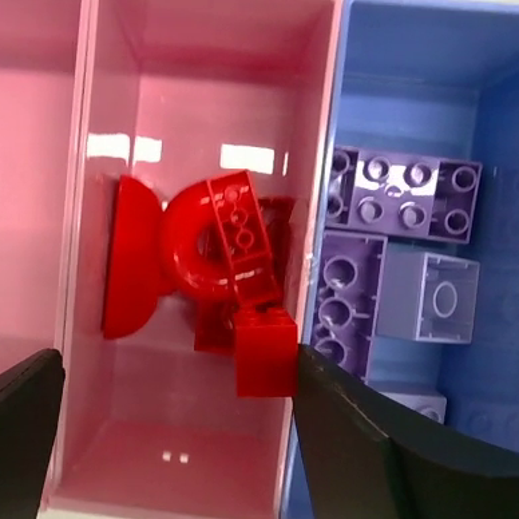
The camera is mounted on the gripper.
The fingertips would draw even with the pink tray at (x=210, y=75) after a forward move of 12.8 cm.
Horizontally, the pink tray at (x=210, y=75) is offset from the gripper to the right.
